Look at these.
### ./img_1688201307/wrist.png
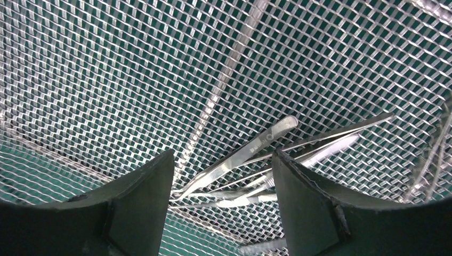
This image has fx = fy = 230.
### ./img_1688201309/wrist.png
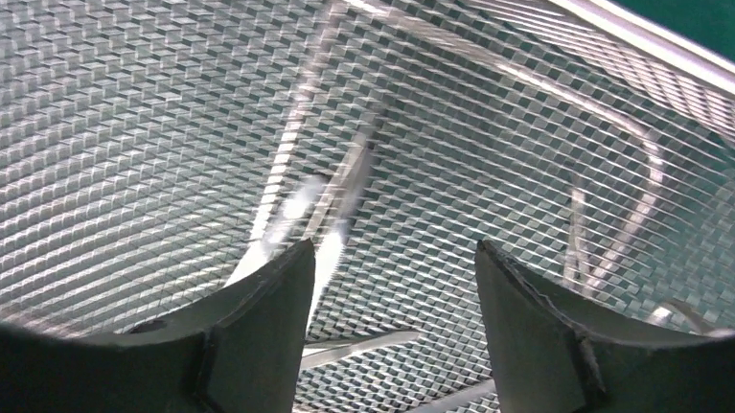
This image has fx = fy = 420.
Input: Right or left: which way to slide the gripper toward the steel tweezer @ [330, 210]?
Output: left
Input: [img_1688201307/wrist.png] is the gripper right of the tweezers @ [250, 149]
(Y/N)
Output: N
